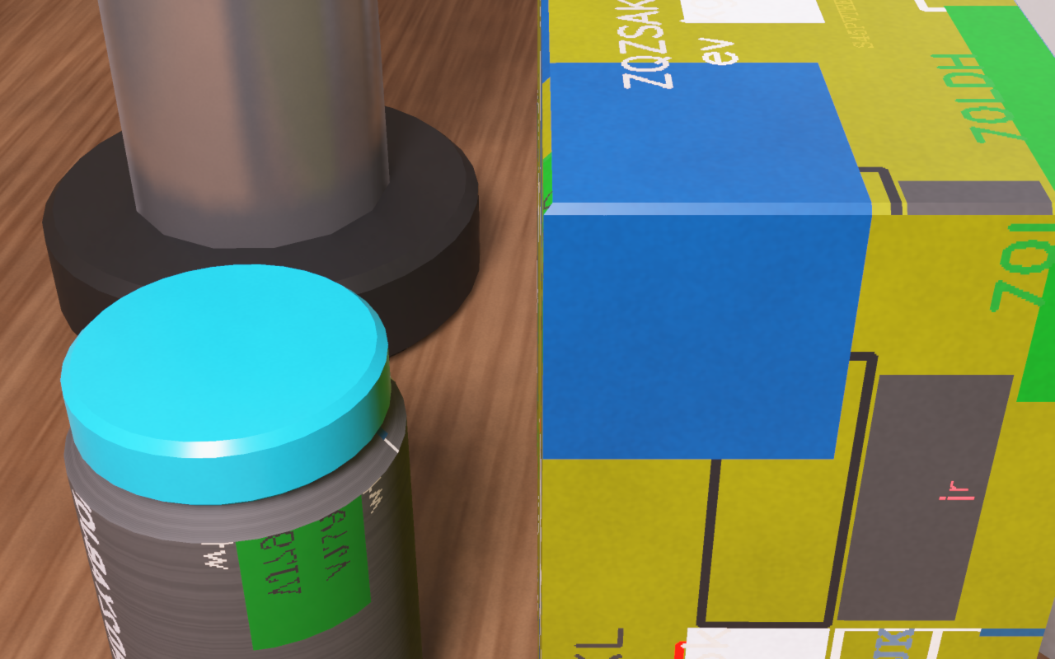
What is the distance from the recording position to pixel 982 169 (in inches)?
5.15

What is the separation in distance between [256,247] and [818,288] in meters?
0.333

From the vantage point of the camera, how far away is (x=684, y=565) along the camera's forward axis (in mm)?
150

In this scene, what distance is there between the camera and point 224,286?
0.961 ft

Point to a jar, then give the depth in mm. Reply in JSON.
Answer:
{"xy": [243, 470], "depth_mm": 255}

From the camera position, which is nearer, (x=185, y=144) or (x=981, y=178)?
(x=981, y=178)

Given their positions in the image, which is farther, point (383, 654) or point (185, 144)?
point (185, 144)

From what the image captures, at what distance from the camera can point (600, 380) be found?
13.6 cm

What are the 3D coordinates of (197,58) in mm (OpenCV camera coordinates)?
(-94, -77, 407)

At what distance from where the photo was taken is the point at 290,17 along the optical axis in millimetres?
406

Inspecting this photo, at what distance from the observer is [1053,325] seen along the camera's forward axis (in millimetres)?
132

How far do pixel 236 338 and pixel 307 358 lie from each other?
0.053 feet

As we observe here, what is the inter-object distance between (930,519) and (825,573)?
1.3 centimetres

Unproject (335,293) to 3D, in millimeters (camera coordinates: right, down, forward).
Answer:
(-39, -7, 291)

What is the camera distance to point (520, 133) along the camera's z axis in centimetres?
58.2

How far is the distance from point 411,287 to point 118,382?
18.2 centimetres

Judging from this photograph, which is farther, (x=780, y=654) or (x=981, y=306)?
(x=780, y=654)

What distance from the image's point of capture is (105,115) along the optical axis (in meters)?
0.596
